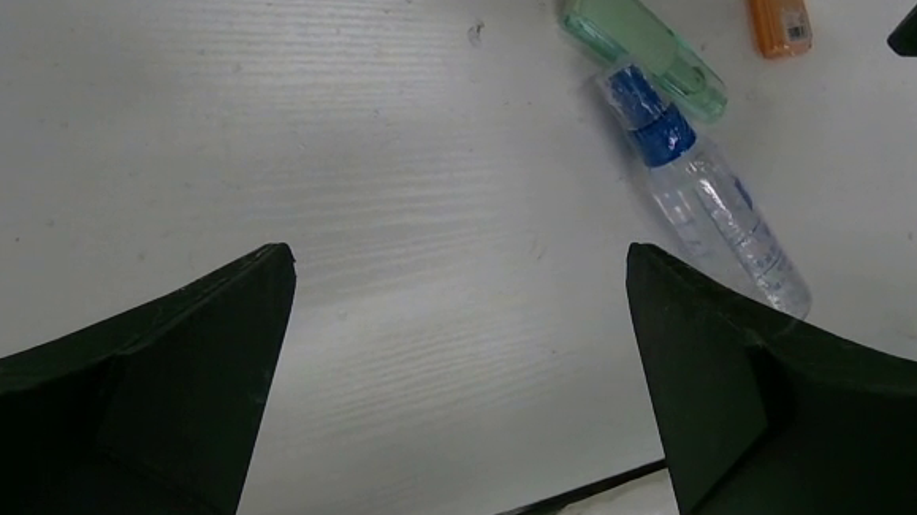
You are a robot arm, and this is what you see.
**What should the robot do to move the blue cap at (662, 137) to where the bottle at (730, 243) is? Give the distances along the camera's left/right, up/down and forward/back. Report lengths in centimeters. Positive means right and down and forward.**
2.9, 4.1, 0.7

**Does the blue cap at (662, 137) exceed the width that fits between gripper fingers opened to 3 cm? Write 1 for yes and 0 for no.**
0

